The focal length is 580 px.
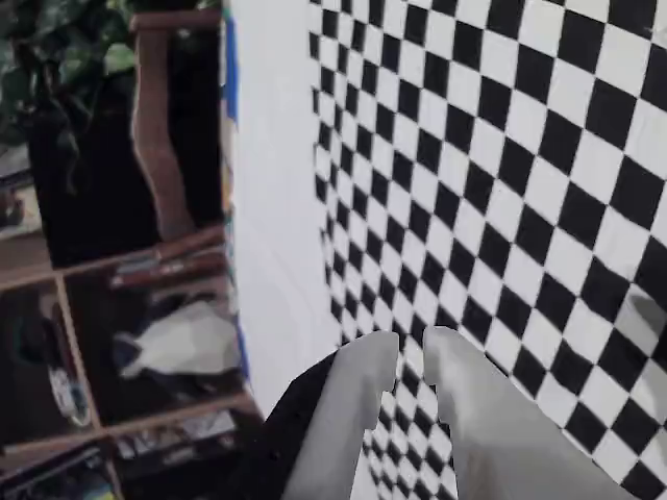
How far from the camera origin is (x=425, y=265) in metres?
0.31

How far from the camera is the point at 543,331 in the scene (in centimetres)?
22.9

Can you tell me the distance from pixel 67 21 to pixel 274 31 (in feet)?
2.07

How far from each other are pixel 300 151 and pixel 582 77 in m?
0.29

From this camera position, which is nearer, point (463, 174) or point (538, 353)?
point (538, 353)

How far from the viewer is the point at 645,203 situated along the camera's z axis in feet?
0.55

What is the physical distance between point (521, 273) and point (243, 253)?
47.6 cm

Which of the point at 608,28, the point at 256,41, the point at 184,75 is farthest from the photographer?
the point at 184,75

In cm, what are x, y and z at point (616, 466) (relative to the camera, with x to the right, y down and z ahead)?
(10.0, 9.2, 20.0)

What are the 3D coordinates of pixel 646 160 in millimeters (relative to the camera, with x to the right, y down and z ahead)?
(88, -28, 165)

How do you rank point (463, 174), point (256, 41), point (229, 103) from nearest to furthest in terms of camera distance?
1. point (463, 174)
2. point (256, 41)
3. point (229, 103)

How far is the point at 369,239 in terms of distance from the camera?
14.18 inches

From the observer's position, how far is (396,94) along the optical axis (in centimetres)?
29.2

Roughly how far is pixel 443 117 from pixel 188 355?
1382 mm

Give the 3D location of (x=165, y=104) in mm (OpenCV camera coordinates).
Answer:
(-317, -214, 790)

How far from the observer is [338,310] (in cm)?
43.0

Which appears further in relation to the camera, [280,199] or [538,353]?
[280,199]

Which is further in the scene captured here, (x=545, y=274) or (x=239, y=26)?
(x=239, y=26)

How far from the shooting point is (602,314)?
19.7 cm

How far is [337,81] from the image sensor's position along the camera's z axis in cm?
35.7

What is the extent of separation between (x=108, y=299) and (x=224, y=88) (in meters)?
0.99

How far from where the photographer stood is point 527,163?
0.716ft

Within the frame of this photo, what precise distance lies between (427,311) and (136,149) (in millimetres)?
638
